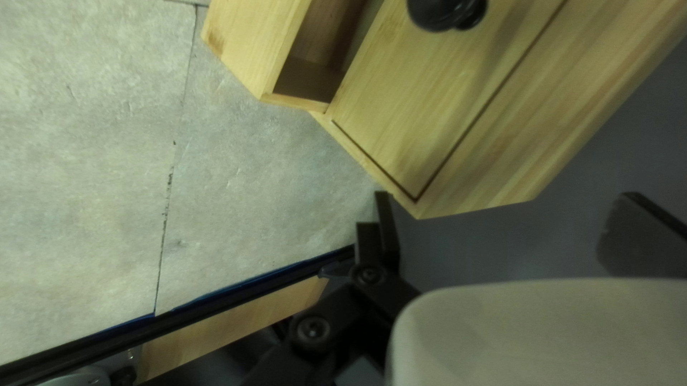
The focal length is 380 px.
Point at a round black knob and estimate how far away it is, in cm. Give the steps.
Pixel: (437, 15)
Opposite edges: (410, 15), (483, 15)
Size in pixels = 483 - 410 = 73 px
Physical size ≈ 2.9 cm
Distance from the camera = focal length * physical size / size in pixels = 380 * 2.9 / 73 = 15.1 cm
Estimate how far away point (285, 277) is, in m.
0.487
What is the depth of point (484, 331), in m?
0.071
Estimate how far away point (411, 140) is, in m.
0.182
